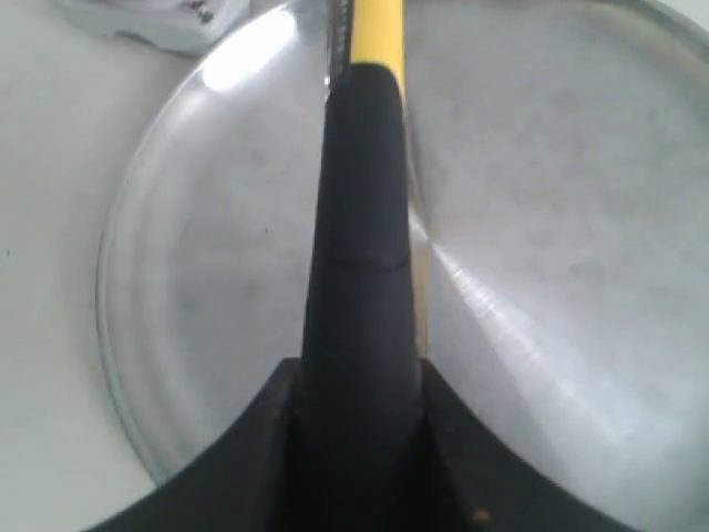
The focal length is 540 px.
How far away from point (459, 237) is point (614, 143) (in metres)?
0.071

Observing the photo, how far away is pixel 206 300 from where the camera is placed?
218mm

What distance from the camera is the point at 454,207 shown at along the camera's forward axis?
219mm

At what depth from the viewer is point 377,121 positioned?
0.112 meters

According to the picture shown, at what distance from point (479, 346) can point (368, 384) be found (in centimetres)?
12.3

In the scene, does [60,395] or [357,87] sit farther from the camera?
[60,395]

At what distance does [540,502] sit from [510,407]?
133 millimetres

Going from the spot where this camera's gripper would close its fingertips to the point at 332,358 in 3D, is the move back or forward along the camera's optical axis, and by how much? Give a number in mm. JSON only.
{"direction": "back", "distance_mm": 32}

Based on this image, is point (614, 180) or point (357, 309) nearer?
point (357, 309)

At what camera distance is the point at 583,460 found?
18.1cm

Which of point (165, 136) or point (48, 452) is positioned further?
point (165, 136)

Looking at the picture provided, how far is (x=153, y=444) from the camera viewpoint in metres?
0.204

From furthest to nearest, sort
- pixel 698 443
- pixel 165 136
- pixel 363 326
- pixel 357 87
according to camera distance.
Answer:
pixel 165 136
pixel 698 443
pixel 357 87
pixel 363 326

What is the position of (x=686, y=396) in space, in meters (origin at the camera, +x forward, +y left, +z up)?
(0.182, -0.110, -0.050)

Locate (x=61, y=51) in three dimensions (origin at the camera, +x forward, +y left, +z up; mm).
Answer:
(282, 149, 99)

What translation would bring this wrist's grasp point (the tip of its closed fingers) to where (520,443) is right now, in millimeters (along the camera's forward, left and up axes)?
(65, -57, -35)

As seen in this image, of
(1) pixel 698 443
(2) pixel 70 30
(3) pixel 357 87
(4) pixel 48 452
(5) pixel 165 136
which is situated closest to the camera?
(3) pixel 357 87

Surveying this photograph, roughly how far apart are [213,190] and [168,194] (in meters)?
0.020

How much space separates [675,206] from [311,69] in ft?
0.519

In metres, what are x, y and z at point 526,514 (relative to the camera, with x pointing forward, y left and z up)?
(0.063, -0.020, -0.031)

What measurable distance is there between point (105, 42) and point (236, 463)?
10.54 inches

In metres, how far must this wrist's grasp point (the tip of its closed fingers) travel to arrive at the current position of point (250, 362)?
0.093

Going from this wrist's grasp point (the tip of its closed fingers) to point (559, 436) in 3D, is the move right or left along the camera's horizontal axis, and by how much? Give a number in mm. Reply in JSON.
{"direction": "right", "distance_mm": 70}

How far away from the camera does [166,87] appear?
26.4 cm

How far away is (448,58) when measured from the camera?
24.0 cm

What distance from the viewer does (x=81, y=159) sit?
25.6 centimetres

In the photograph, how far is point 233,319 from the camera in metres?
0.212
